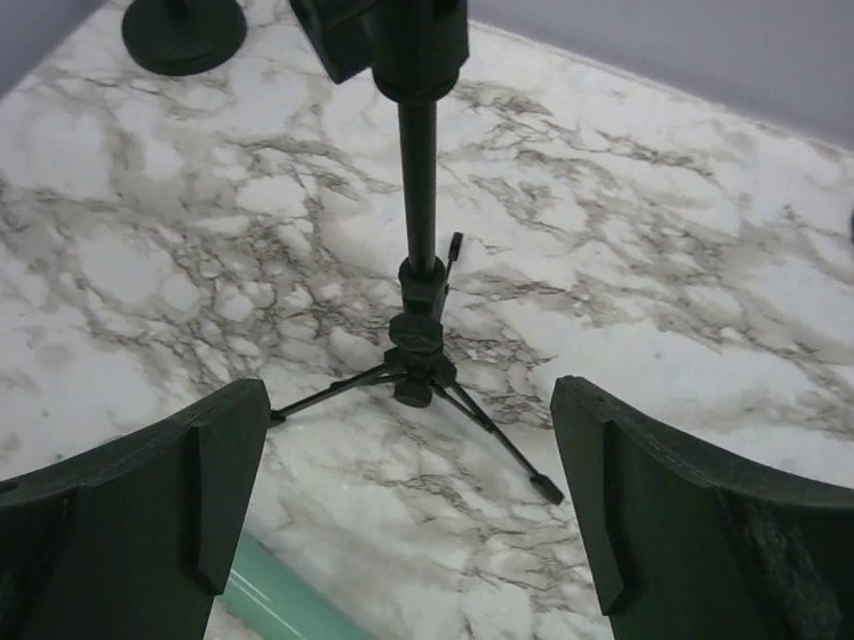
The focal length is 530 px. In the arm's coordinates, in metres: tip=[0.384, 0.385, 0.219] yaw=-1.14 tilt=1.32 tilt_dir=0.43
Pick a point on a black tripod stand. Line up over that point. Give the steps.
Black tripod stand: at (414, 43)
Where the gripper would land: (419, 492)
Gap right in the picture: about 0.003 m
Gap up in the picture: about 0.052 m
Picture right, in the arm's axes = (cos(yaw), sin(yaw)) = (cos(-1.14), sin(-1.14)) = (0.418, -0.909)
Picture up, in the arm's axes = (-sin(yaw), cos(yaw)) = (0.909, 0.418)
Move = gap right * picture right + gap up * picture up = 0.003 * (0.418, -0.909) + 0.052 * (0.909, 0.418) = (0.049, 0.019) m
New position = tip + move = (0.384, 0.385) + (0.049, 0.019) = (0.433, 0.404) m
Length of the move = sqrt(0.049^2 + 0.019^2) = 0.053 m
Lined up to begin with (within 0.02 m)? 0.053 >= 0.02, so no
